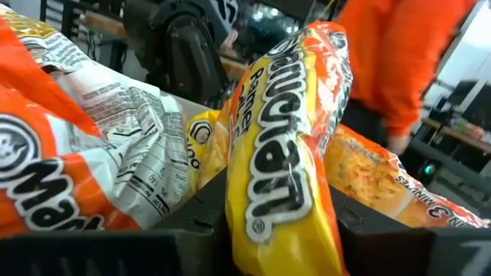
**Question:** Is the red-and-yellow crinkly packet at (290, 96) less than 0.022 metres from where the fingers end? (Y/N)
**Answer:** N

